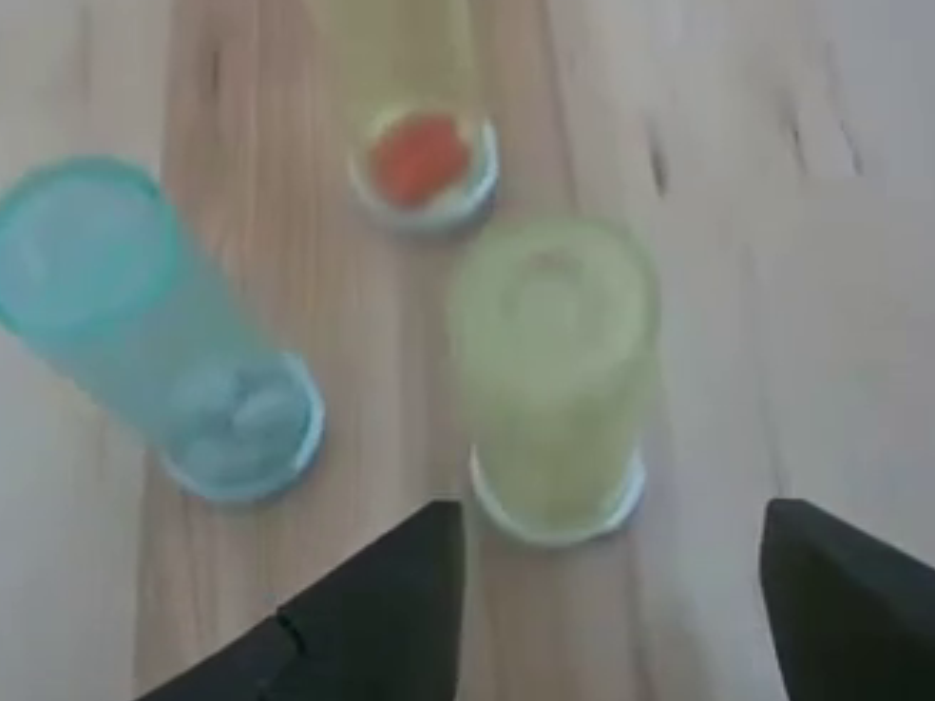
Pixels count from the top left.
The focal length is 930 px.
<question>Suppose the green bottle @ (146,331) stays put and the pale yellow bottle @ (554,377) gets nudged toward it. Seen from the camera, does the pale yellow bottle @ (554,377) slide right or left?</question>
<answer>left</answer>
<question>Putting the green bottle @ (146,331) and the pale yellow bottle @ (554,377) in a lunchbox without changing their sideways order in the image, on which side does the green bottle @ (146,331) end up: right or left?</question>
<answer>left</answer>
